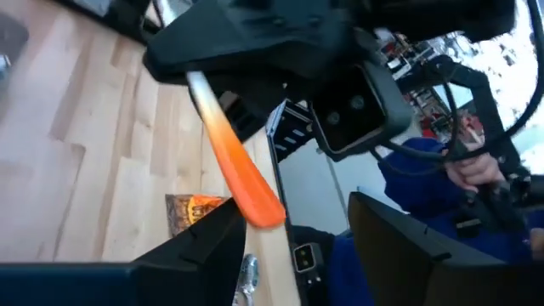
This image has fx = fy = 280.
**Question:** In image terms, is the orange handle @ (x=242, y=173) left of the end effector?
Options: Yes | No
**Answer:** Yes

